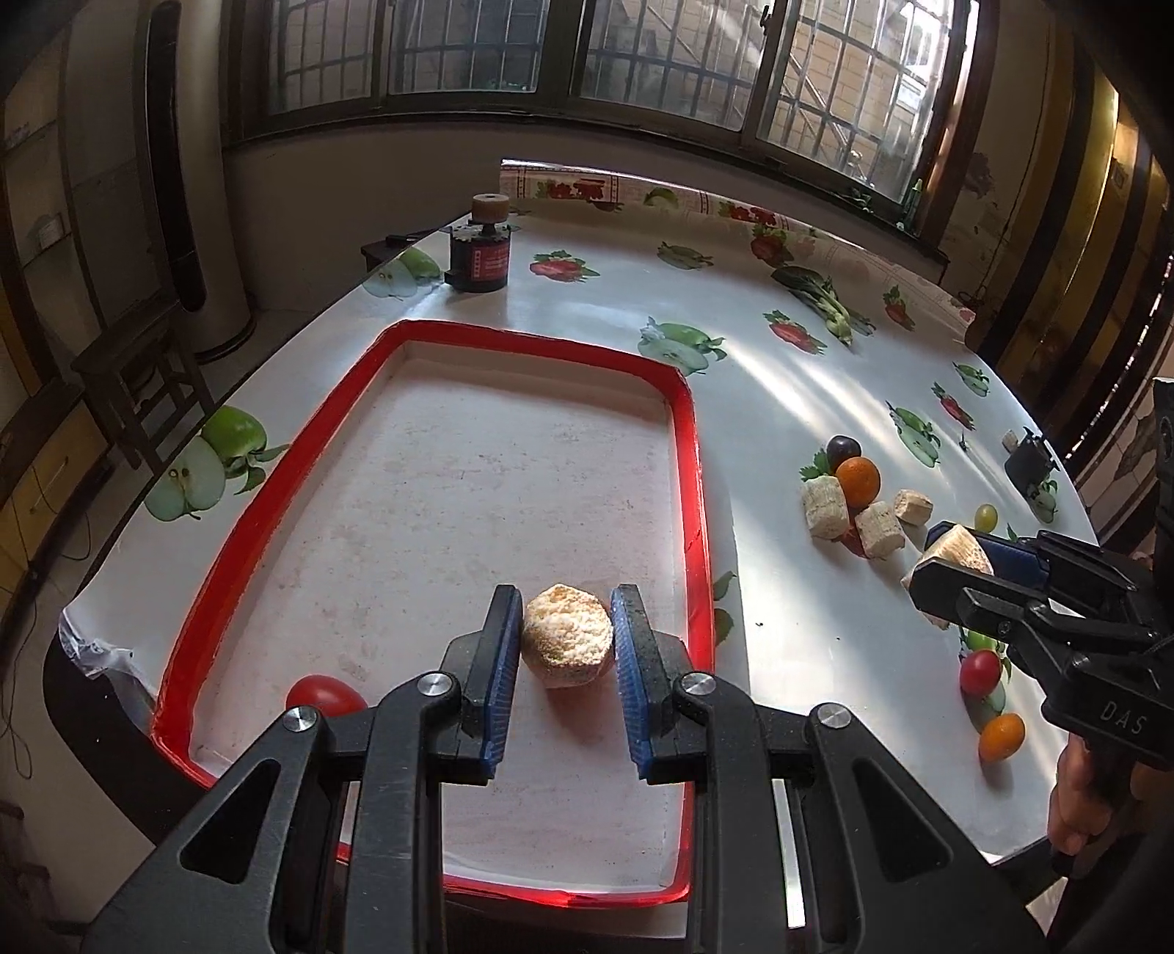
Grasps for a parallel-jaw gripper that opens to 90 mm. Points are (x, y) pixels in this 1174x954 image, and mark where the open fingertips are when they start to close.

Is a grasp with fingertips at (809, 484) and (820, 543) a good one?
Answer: Yes

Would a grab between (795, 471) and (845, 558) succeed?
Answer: Yes

